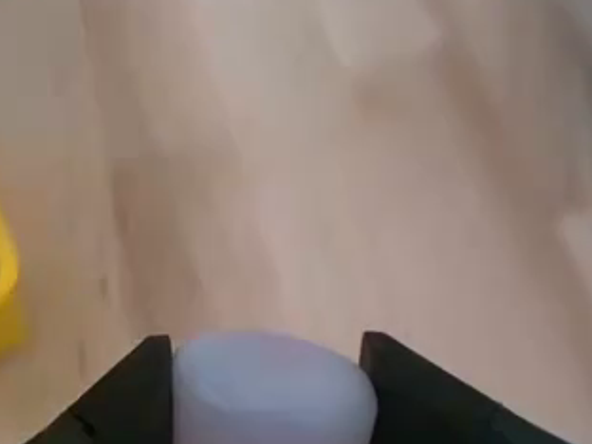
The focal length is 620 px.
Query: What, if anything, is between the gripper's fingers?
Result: A pale, whitish object with a rounded top is between the fingers.
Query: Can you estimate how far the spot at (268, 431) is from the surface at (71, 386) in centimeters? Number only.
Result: 12.3
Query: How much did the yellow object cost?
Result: The photo can't tell.
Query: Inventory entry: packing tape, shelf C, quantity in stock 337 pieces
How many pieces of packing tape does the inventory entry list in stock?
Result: The entry lists 337 pieces in stock.
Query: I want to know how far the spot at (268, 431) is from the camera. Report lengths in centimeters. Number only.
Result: 8.1
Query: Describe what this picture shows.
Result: A blurry view from above a light wood-look surface shows two black gripper fingers on either side of a pale rounded object, with part of something yellow at the left edge.
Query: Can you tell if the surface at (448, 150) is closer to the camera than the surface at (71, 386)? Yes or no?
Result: no
